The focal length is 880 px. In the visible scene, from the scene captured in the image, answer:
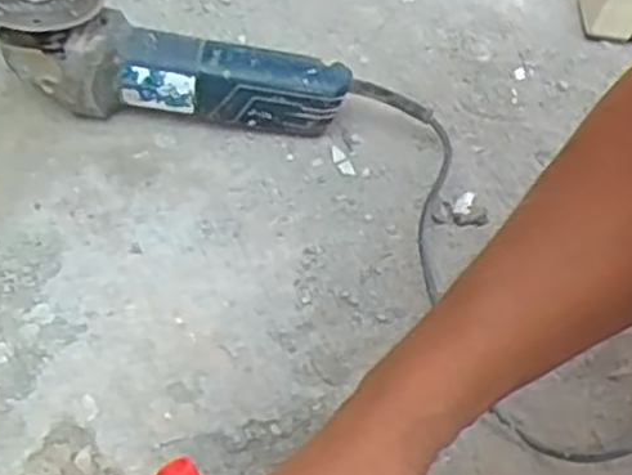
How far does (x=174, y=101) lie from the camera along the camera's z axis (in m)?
0.711

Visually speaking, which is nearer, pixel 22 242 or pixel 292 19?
pixel 22 242

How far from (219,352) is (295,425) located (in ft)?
0.236

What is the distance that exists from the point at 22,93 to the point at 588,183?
1.783 ft

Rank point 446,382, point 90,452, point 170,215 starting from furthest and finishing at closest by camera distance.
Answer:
point 170,215
point 90,452
point 446,382

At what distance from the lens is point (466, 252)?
2.150 feet

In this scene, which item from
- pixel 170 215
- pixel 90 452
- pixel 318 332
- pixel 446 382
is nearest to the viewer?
pixel 446 382

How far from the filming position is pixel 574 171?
362 mm

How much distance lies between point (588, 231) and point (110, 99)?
1.537 feet

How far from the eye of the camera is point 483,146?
2.425ft

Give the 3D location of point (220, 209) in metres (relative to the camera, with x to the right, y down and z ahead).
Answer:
(-0.072, -0.021, 0.667)

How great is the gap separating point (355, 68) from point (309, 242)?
22.3 centimetres

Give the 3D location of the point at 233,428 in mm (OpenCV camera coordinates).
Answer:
(-51, 119, 550)

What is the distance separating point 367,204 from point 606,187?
0.351 metres

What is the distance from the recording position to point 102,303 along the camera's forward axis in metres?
0.602

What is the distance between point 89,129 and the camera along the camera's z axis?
2.379 feet

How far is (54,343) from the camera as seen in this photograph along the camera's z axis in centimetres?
57.8

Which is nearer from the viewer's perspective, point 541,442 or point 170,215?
point 541,442

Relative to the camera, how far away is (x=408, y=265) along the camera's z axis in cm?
64.0

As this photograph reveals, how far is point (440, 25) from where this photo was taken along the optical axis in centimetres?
82.9

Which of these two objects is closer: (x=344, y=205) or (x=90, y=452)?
(x=90, y=452)

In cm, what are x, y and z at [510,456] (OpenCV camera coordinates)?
(12.1, 13.6, 53.6)

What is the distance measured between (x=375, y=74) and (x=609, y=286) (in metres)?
0.471
